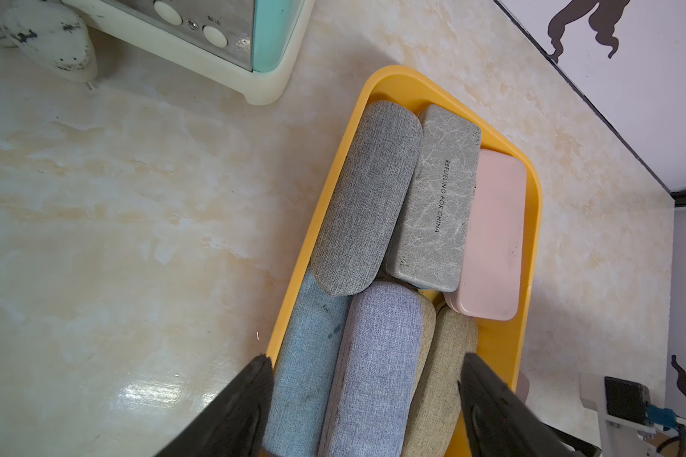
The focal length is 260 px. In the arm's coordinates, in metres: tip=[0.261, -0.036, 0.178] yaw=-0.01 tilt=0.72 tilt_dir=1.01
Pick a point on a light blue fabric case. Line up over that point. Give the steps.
Light blue fabric case: at (306, 372)
Spot straight below the gripper: (294, 310)
Error right in the picture ≈ 0.010 m
Error up in the picture ≈ -0.046 m
Picture right, in the arm's axes = (cos(yaw), sin(yaw)) = (cos(-0.01), sin(-0.01)) = (1.000, -0.010)
Picture up, in the arm's axes = (-sin(yaw), cos(yaw)) = (0.010, 1.000)
Move = error right × picture right + error up × picture up = 0.010 × (1.000, -0.010) + (-0.046) × (0.010, 1.000) = (0.010, -0.046) m
Goal = tip + move = (0.261, -0.036) + (0.010, -0.046) = (0.271, -0.082) m
Length of the move = √(0.010² + (-0.046)²) = 0.047 m
Lined up to begin with (within 0.02 m)? 0.047 ≥ 0.02, so no
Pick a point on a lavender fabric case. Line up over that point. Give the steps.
Lavender fabric case: at (374, 372)
Spot straight below the gripper: (294, 310)
Error right in the picture ≈ 0.049 m
Error up in the picture ≈ -0.038 m
Picture right, in the arm's axes = (cos(yaw), sin(yaw)) = (cos(-0.01), sin(-0.01)) = (1.000, -0.010)
Picture up, in the arm's axes = (-sin(yaw), cos(yaw)) = (0.010, 1.000)
Move = error right × picture right + error up × picture up = 0.049 × (1.000, -0.010) + (-0.038) × (0.010, 1.000) = (0.049, -0.038) m
Goal = tip + move = (0.261, -0.036) + (0.049, -0.038) = (0.310, -0.074) m
Length of the move = √(0.049² + (-0.038)²) = 0.062 m
Lined up to begin with (within 0.02 m)? 0.062 ≥ 0.02, so no
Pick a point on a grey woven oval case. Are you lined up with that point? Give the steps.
Grey woven oval case: at (365, 197)
Spot straight below the gripper: (294, 310)
Error right in the picture ≈ 0.044 m
Error up in the picture ≈ 0.083 m
Picture right, in the arm's axes = (cos(yaw), sin(yaw)) = (cos(-0.01), sin(-0.01)) = (1.000, -0.010)
Picture up, in the arm's axes = (-sin(yaw), cos(yaw)) = (0.010, 1.000)
Move = error right × picture right + error up × picture up = 0.044 × (1.000, -0.010) + 0.083 × (0.010, 1.000) = (0.045, 0.083) m
Goal = tip + move = (0.261, -0.036) + (0.045, 0.083) = (0.306, 0.047) m
Length of the move = √(0.045² + 0.083²) = 0.094 m
Lined up (within 0.02 m)? 0.094 ≥ 0.02, so no
